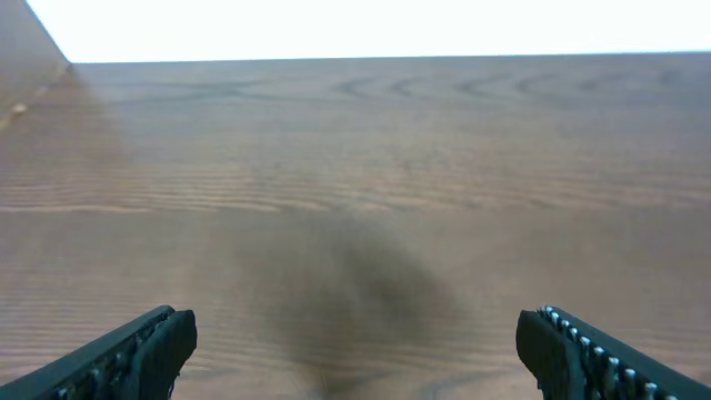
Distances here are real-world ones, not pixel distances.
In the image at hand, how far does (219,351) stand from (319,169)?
0.802 ft

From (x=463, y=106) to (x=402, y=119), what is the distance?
10.1 cm

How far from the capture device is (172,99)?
0.587m

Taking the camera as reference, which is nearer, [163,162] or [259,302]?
[259,302]

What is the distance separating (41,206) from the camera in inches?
17.81

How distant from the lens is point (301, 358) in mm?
330

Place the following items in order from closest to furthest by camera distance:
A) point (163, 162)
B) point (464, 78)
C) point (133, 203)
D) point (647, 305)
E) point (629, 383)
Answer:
point (629, 383), point (647, 305), point (133, 203), point (163, 162), point (464, 78)

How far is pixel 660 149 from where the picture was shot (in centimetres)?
48.5

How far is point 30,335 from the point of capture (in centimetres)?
35.0

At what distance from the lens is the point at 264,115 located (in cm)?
55.6

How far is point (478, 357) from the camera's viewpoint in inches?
12.88

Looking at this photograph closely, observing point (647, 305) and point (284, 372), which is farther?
point (647, 305)

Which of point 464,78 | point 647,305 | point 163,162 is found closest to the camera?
point 647,305

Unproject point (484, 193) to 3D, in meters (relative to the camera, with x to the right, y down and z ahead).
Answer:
(0.156, -0.008, 0.445)

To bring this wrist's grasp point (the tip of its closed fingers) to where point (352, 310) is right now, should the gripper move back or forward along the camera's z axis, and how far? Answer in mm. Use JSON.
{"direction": "forward", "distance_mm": 263}

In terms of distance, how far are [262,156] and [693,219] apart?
0.533 metres

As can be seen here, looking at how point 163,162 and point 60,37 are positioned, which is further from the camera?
point 60,37

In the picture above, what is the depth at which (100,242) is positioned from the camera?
16.34 inches

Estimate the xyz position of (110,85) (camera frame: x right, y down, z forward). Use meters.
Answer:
(-0.431, -0.200, 0.621)

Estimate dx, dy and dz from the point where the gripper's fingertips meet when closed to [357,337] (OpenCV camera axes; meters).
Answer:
(0.000, 0.096, 0.246)

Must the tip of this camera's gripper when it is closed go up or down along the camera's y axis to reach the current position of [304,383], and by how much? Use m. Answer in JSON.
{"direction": "down", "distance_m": 0.128}

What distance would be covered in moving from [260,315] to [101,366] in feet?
1.017

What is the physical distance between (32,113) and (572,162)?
818mm

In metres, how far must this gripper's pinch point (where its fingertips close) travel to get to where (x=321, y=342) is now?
0.266

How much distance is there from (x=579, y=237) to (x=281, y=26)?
55.3cm

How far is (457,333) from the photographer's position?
0.340 metres

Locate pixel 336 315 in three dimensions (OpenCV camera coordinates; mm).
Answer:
(-22, 113, 355)
